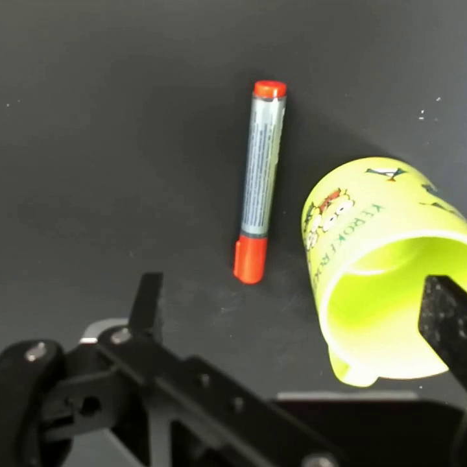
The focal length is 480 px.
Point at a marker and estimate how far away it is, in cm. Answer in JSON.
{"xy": [269, 89], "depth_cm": 25.5}
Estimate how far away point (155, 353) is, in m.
0.107
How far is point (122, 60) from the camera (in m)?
0.270
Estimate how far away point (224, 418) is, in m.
0.081
